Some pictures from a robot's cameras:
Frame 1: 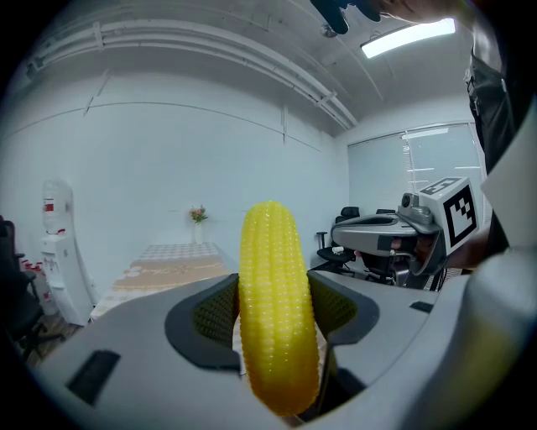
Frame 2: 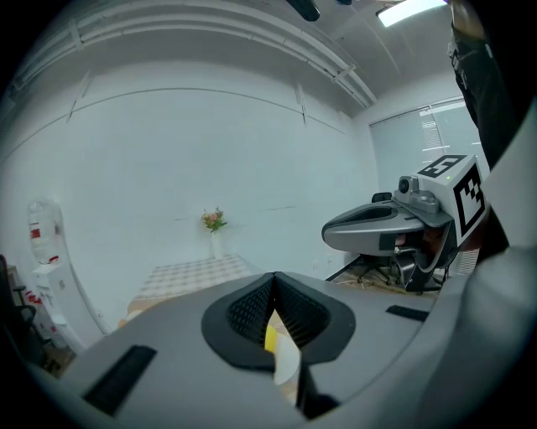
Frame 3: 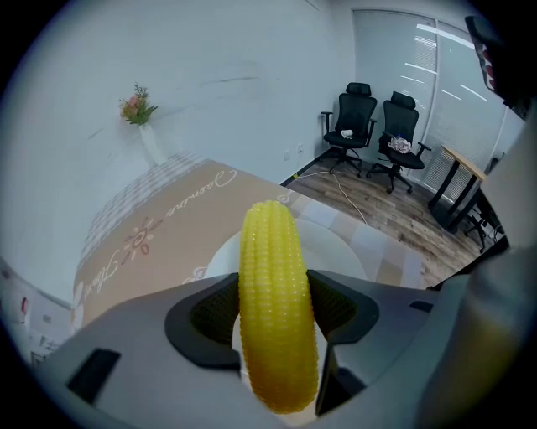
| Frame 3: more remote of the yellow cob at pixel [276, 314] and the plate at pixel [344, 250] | The plate |
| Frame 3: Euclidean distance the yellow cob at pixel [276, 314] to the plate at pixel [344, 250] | 9.5cm |
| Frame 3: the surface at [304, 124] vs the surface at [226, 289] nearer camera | The surface at [226, 289] |
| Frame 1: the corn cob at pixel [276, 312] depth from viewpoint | 7.7cm |
